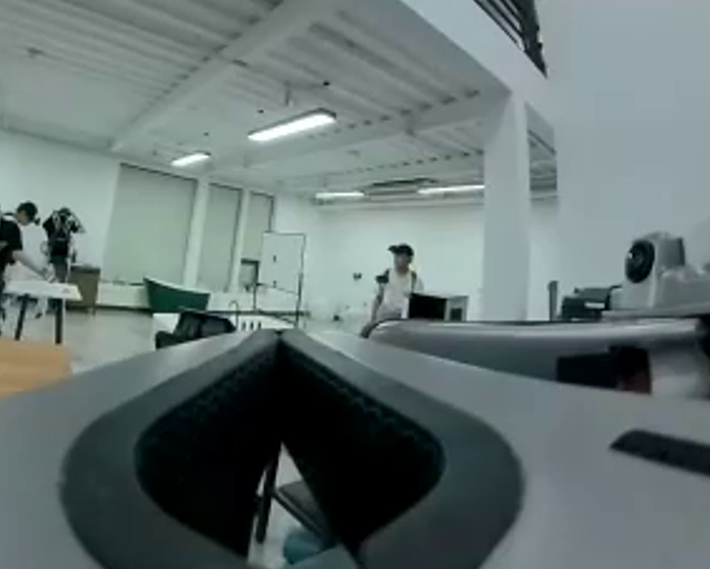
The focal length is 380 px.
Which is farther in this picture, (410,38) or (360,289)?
(360,289)

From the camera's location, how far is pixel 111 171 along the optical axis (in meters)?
5.05

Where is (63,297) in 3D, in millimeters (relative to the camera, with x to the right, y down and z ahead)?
(-2760, 310, 3127)

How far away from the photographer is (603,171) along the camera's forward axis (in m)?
2.98

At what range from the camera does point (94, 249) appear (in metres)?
5.12

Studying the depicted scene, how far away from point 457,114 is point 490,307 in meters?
1.73

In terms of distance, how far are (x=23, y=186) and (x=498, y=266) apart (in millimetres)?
6104

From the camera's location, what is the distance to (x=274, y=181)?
17.929 ft

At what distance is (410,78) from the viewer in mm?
2814

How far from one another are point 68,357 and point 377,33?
274.2 cm

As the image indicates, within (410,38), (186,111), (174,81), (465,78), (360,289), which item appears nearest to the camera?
(410,38)

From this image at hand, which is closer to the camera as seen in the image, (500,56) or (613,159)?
(500,56)

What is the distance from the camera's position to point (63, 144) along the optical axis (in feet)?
14.63

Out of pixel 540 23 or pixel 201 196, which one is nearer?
pixel 540 23

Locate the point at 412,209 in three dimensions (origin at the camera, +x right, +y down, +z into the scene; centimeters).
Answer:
(92.0, -113.9, 595.7)

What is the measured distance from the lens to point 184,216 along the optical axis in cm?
571.2

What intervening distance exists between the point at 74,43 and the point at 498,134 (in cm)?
348.1

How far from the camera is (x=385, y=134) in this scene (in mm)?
3774

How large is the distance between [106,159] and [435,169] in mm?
5076

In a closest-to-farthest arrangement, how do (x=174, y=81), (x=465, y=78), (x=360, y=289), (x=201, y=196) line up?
(x=465, y=78)
(x=174, y=81)
(x=201, y=196)
(x=360, y=289)

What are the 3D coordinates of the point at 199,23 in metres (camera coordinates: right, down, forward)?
(-1.005, -1.692, 1.941)

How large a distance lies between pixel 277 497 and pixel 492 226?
2.09 metres

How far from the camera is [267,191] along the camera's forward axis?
5748 mm
